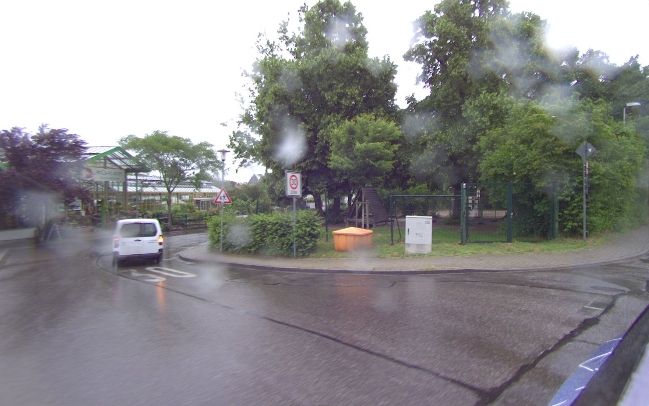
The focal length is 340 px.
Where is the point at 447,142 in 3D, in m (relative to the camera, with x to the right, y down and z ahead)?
(6.67, -2.84, 17.57)

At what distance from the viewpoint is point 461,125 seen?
19415 millimetres

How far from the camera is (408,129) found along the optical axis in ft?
68.2

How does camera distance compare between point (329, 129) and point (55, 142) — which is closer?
point (329, 129)

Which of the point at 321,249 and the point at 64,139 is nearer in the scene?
the point at 321,249

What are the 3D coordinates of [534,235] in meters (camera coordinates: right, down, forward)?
(8.39, 1.37, 13.16)

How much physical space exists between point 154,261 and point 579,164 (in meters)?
16.1

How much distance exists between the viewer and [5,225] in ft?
69.9

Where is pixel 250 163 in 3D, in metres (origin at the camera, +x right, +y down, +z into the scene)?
(-5.98, -2.95, 29.00)

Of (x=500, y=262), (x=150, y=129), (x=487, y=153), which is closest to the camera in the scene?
(x=500, y=262)

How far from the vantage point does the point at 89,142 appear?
73.7 feet

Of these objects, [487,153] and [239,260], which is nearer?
[239,260]

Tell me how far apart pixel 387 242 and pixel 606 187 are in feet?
26.4

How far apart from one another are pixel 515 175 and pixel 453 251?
5.22m

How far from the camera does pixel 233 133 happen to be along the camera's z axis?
29801 millimetres

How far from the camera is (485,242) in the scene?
11206 millimetres

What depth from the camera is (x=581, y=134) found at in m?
11.4

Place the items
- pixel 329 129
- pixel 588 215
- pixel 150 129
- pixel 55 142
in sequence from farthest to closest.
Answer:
pixel 150 129 → pixel 55 142 → pixel 329 129 → pixel 588 215

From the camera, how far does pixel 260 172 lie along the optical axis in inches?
911

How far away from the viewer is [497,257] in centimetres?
913

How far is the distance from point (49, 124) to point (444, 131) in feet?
77.0

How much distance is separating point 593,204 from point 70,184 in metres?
24.9

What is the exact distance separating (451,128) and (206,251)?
13985mm
